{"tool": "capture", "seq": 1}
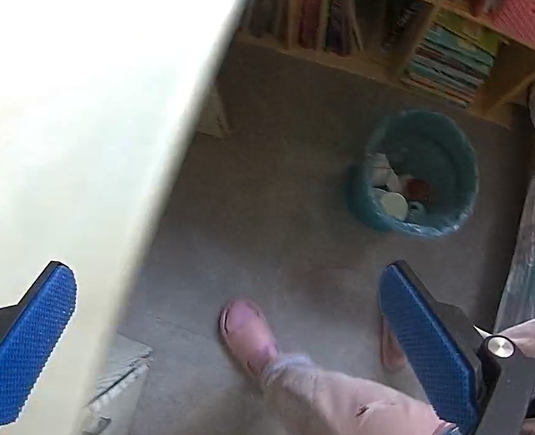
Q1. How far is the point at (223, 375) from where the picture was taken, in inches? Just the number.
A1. 34.3

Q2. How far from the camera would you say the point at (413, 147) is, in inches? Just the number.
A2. 31.1

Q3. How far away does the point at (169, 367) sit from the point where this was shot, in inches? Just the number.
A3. 34.3

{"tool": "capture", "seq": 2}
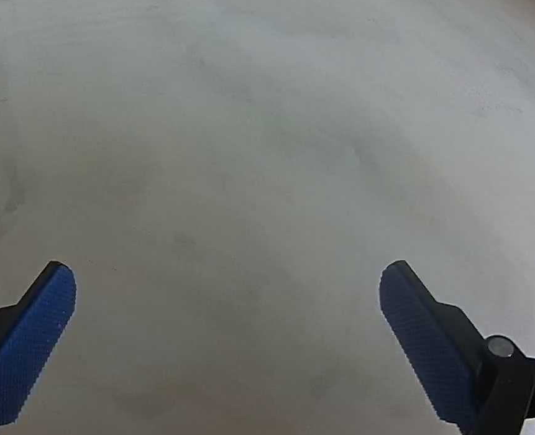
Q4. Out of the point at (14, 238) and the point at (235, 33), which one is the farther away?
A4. point at (235, 33)

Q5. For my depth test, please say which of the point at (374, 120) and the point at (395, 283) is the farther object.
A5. point at (374, 120)

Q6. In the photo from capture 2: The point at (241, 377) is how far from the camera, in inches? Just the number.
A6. 7.1

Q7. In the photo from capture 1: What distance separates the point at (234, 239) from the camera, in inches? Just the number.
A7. 35.7

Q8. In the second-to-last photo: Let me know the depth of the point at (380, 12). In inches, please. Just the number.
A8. 35.6

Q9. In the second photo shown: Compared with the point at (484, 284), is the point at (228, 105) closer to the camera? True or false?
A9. False.

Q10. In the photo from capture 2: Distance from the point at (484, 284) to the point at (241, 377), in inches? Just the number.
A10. 6.1

